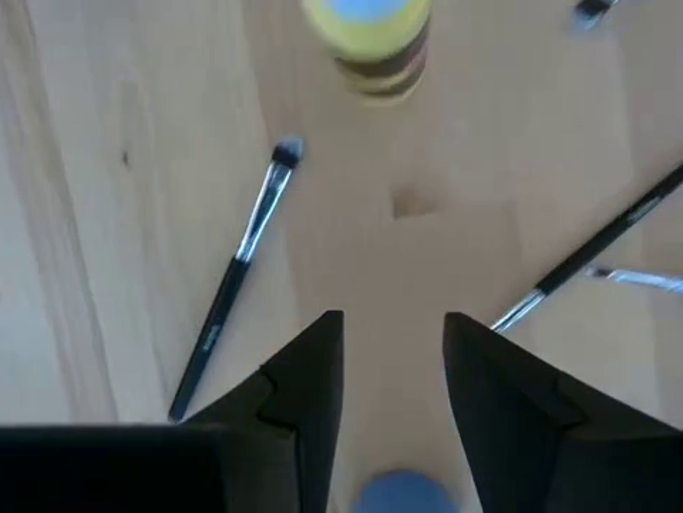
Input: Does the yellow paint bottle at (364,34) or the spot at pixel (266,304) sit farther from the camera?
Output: The spot at pixel (266,304)
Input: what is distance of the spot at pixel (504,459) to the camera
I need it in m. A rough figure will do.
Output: 0.07 meters
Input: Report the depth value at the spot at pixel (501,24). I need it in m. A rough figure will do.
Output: 0.18 meters
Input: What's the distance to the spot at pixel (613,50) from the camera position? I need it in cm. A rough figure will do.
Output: 17 centimeters
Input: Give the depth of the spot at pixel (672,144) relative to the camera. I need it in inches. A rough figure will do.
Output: 7 inches
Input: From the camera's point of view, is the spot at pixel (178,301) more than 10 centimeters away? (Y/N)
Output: Y
